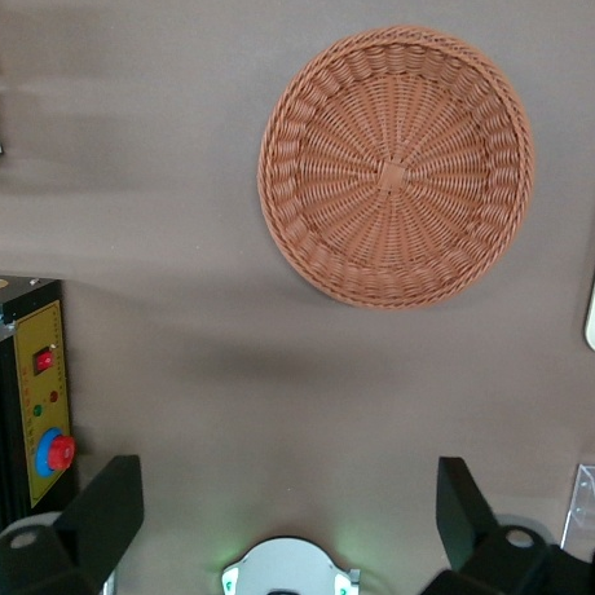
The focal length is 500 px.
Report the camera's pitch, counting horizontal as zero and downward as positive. 75 deg
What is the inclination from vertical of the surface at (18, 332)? 0 deg
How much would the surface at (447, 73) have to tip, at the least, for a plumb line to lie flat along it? 28 deg
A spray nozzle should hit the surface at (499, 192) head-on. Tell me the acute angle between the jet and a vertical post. 59 deg
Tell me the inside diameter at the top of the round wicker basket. 27 cm
